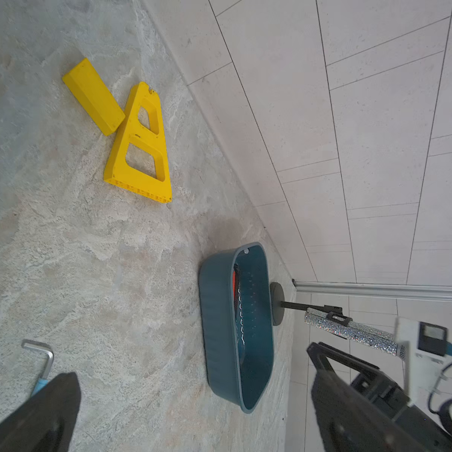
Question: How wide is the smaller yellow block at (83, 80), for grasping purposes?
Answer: Just about 3.1 cm.

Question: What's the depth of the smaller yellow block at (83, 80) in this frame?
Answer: Close to 23.5 cm.

